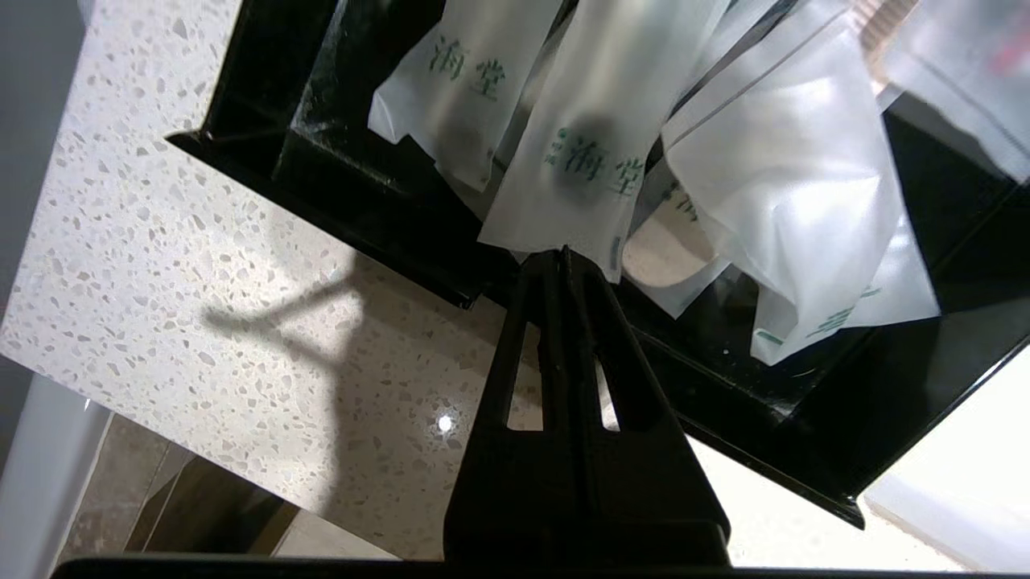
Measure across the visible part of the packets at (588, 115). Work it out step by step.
Physical size: about 3.1 cm
Edge pixels: (537, 95), (654, 141)
Size in pixels = sqrt((654 - 537)^2 + (141 - 95)^2) = 126 px
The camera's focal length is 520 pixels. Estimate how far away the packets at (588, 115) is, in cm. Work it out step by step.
Distance = focal length * physical size / size in pixels = 520 * 3.1 / 126 = 12.8 cm
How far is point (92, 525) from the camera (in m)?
0.569
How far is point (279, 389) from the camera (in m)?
0.204
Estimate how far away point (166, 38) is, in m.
0.165
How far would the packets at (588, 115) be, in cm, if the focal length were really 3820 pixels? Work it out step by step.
Distance = focal length * physical size / size in pixels = 3820 * 3.1 / 126 = 94.0 cm
